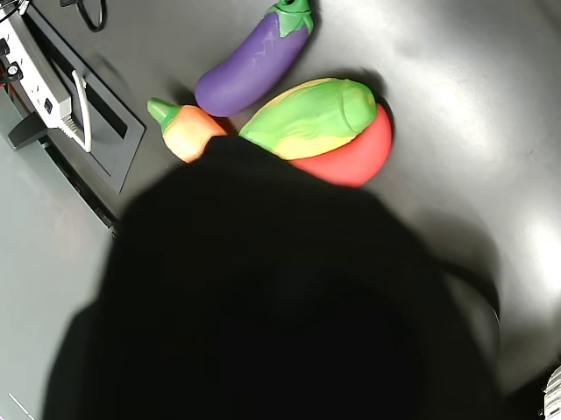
sensor-to-spot at pixel 211,92 distance (cm) = 29.0
the spot at pixel 60,21 distance from the spot at pixel 514,220 (cm) = 55.6
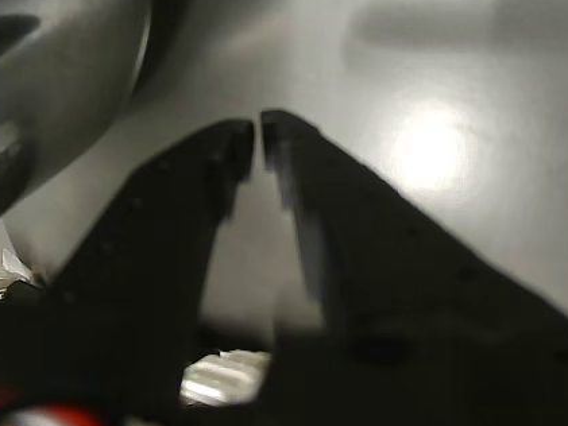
sensor-to-spot at pixel 390,144 distance (cm) = 15.3
the spot at pixel 391,3 distance from the spot at pixel 390,144 (cm) = 4.0
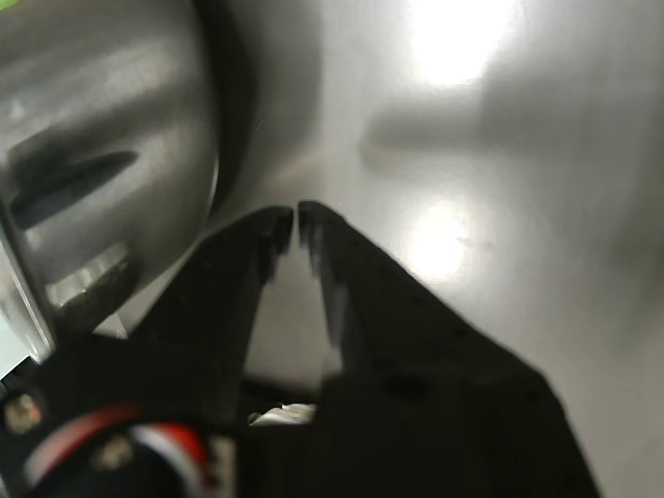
sensor-to-spot at pixel 467,204 distance (cm) = 13.5
the spot at pixel 480,225 distance from the spot at pixel 291,308 (cm) = 10.5
